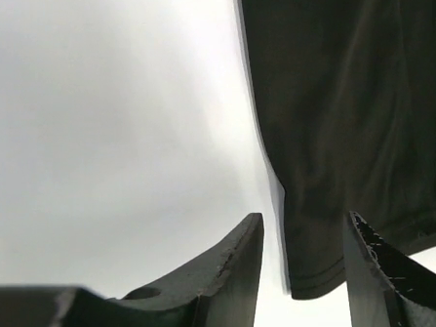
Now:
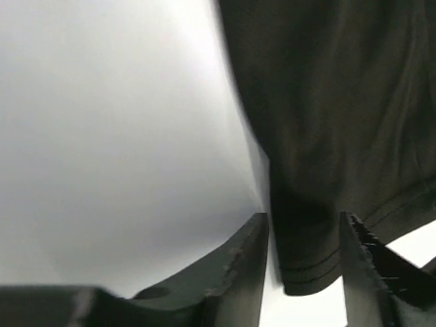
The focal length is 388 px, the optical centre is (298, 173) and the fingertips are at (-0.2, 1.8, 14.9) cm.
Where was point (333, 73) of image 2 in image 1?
[333, 130]
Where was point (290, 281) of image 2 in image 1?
[296, 288]
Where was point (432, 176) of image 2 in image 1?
[418, 211]
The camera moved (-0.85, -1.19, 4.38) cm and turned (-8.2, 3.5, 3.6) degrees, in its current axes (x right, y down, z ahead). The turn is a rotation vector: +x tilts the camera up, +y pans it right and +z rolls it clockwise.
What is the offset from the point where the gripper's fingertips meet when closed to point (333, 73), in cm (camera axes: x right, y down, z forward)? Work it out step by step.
Same point in image 1: (333, 130)
Lens distortion: small
Corrected for the turn = (333, 130) rotated by (8.2, -3.5, -3.6) degrees = (305, 71)
Shift in x = 305 - 333 = -28 px
Pixels from centre = 305 - 298 = 7 px
Depth = (focal length × move right - pixels from centre × move ahead) / shift = (388 × (-0.85) - 7 × 4.38) / (-28) = (-329.8 - 30.66) / (-28) = -360.46 / (-28) = 12.9 cm
Right of the camera = (x - centre x) × depth / focal length = (333 - 298) × 12.9 / 388 = 1.2 cm
Down from the camera = (y - centre y) × depth / focal length = (73 - 173) × 12.9 / 388 = -3.3 cm
From the fingertips = (right, down, depth) - fingertips = (1.2, -3.3, 12.9) - (-0.2, 1.8, 14.9) = (1.4, -5.1, -2.0) cm
Between the fingers? no
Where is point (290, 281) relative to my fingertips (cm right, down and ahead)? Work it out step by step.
Same point in image 1: (296, 288)
Lens distortion: small
Corrected for the turn = (296, 288) rotated by (8.2, -3.5, -3.6) degrees = (278, 230)
Shift in y = 230 - 281 = -51 px
Pixels from centre = 230 - 173 = 57 px
Depth = (focal length × move down - pixels from centre × move ahead) / shift = (388 × (-1.19) - 57 × 4.38) / (-51) = (-461.72 - 249.66) / (-51) = -711.38 / (-51) = 13.9 cm
Right of the camera = (x - centre x) × depth / focal length = (290 - 298) × 13.9 / 388 = -0.3 cm
Down from the camera = (y - centre y) × depth / focal length = (281 - 173) × 13.9 / 388 = 3.9 cm
From the fingertips = (right, down, depth) - fingertips = (-0.3, 3.9, 13.9) - (-0.2, 1.8, 14.9) = (-0.1, 2.1, -1.0) cm
Between the fingers? yes
